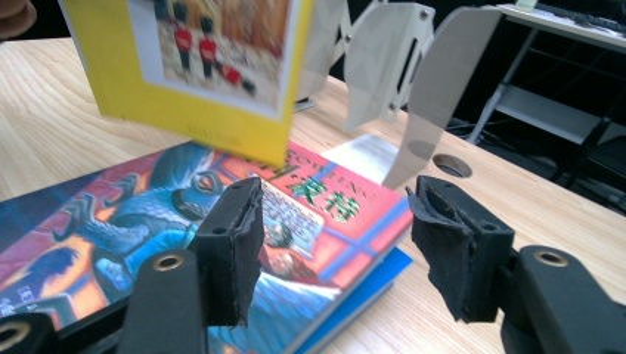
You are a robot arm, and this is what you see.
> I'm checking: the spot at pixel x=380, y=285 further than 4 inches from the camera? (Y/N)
Y
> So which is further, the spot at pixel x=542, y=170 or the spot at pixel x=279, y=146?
the spot at pixel x=542, y=170
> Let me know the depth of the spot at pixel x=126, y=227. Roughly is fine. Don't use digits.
seven inches
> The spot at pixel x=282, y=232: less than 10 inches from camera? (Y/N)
Y
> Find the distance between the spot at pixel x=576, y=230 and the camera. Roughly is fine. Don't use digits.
thirteen inches
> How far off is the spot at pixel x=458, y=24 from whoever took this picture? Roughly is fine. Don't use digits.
nine inches
